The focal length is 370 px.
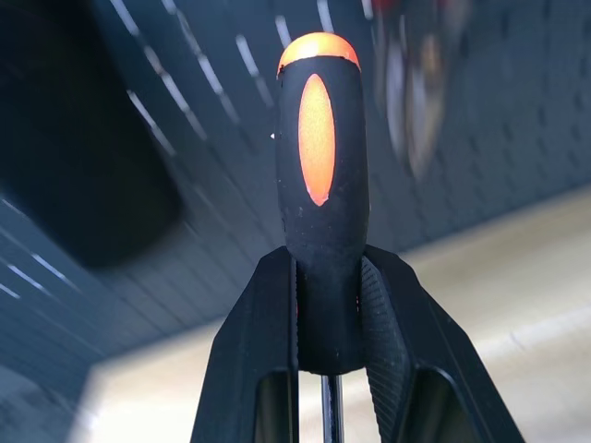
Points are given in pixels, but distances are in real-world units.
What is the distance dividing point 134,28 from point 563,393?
1.035ft

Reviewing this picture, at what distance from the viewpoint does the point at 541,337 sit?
9.04 inches

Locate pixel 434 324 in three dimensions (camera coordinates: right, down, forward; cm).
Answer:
(2.5, 1.9, 6.5)

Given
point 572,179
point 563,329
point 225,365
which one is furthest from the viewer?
point 572,179

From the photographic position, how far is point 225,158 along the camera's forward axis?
25.1cm

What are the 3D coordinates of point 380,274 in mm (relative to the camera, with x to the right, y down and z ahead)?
(18, 11, 76)

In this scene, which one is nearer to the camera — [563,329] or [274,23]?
[274,23]

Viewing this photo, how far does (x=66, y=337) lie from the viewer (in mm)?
386

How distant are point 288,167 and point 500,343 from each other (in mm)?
224

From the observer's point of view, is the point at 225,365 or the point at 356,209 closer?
the point at 225,365

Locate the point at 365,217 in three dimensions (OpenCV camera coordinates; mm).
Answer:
(17, -1, 87)

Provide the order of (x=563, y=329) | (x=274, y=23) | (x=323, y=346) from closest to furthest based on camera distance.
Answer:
(x=323, y=346) < (x=274, y=23) < (x=563, y=329)

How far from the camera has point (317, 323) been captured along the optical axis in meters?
0.084

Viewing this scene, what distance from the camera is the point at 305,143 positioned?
0.274 feet

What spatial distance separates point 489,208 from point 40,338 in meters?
0.464

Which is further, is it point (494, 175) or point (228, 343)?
point (494, 175)

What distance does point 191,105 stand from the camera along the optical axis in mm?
224

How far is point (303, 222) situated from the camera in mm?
85

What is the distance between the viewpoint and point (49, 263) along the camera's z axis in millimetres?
310

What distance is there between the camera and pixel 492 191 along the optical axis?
0.293 metres

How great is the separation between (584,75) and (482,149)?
74 mm

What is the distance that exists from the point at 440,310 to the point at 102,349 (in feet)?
1.381

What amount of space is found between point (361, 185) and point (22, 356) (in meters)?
0.480
